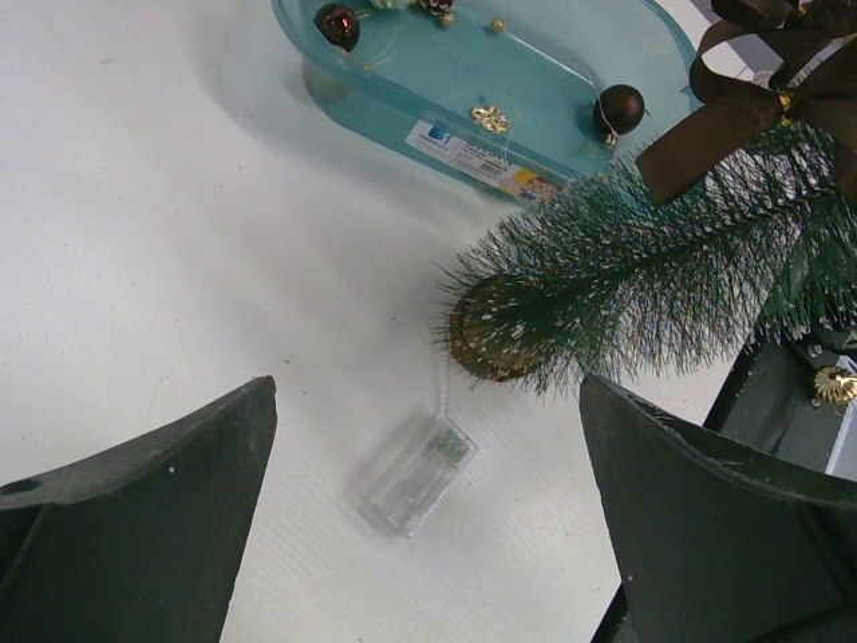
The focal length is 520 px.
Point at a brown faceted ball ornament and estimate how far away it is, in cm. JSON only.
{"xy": [620, 106], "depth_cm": 49.3}
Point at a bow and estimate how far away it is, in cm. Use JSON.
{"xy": [739, 107], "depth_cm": 17.3}
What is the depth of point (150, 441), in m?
0.097
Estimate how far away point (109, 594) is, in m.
0.073
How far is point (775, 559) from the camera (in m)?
0.065
